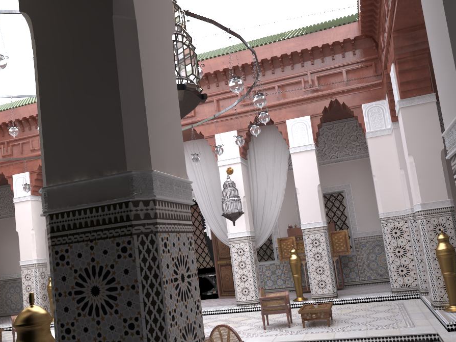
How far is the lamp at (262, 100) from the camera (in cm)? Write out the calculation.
Edges: (258, 76), (267, 122)
Physical size: about 31.8 cm
Apparent size = sqrt((267 - 258)^2 + (122 - 76)^2) = 47 px
Focal length: about 450 px
Distance from the camera = focal length * physical size / apparent size = 450 * 31.8 / 47 = 304.5 cm
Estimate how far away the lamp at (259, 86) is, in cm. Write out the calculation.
Edges: (252, 58), (263, 108)
Physical size: about 31.0 cm
Apparent size = sqrt((263 - 252)^2 + (108 - 58)^2) = 51 px
Distance from the camera = focal length * physical size / apparent size = 450 * 31.0 / 51 = 273.5 cm
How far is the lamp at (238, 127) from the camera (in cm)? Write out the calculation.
Edges: (234, 107), (241, 146)
Physical size: about 32.7 cm
Apparent size = sqrt((241 - 234)^2 + (146 - 107)^2) = 40 px
Distance from the camera = focal length * physical size / apparent size = 450 * 32.7 / 40 = 367.9 cm
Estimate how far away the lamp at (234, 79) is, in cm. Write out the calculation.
Edges: (231, 37), (230, 90)
Physical size: about 28.1 cm
Apparent size = sqrt((231 - 230)^2 + (90 - 37)^2) = 53 px
Distance from the camera = focal length * physical size / apparent size = 450 * 28.1 / 53 = 238.6 cm
